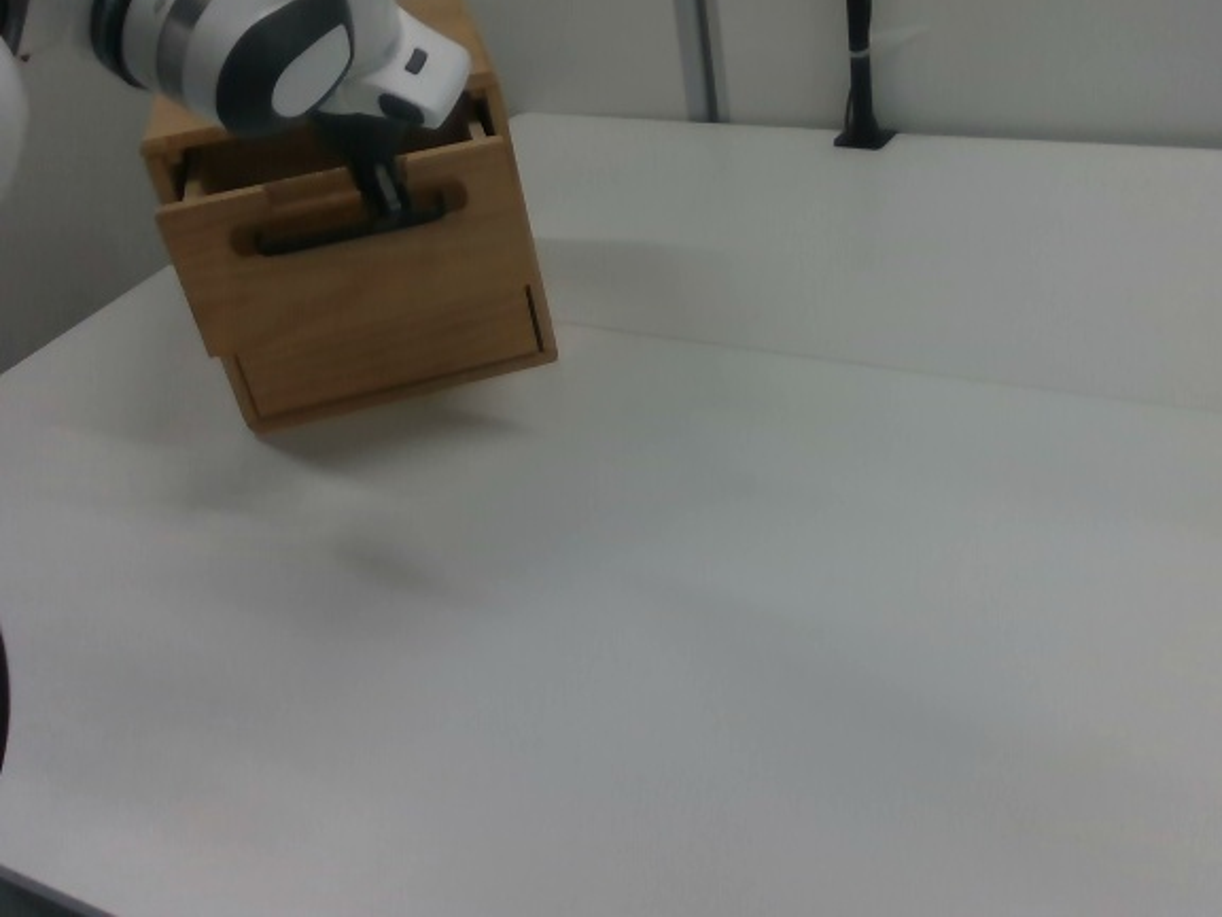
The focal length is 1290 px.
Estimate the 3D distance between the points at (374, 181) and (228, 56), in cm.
23.0
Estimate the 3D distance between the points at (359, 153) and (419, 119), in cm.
8.0
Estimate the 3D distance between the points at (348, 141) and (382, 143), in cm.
2.6
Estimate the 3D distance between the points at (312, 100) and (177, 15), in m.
0.092
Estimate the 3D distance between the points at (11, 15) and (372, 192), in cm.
33.1
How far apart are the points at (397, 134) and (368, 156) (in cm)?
2.7
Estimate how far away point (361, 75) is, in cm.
88.5
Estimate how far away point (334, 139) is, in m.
0.950
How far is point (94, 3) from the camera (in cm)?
78.0
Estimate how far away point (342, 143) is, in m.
0.952
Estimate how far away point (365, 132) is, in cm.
94.5
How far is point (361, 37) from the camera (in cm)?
86.1
